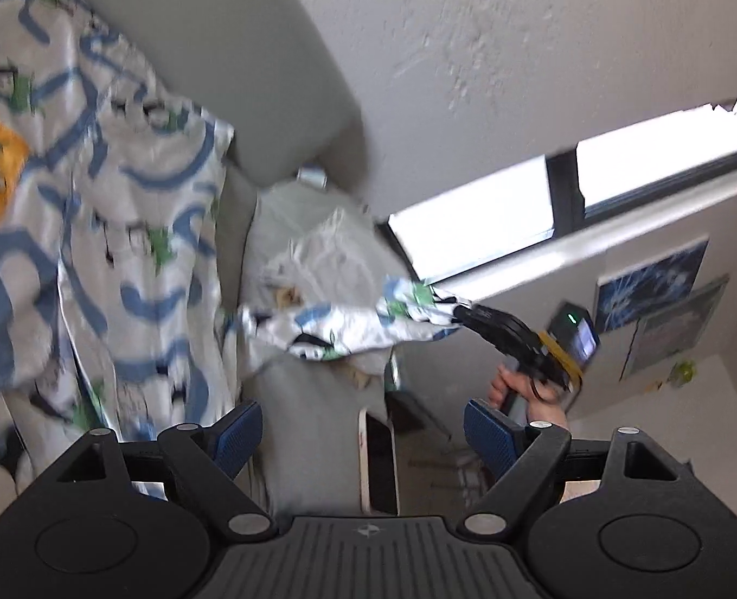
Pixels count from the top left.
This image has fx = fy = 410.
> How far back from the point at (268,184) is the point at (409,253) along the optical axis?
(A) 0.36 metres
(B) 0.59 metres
B
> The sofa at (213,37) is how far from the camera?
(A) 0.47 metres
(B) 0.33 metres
A
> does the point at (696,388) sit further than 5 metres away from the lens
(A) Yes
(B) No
B
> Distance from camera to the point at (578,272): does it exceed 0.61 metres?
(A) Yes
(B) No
A
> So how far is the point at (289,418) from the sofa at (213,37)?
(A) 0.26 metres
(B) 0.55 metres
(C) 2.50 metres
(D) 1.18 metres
B
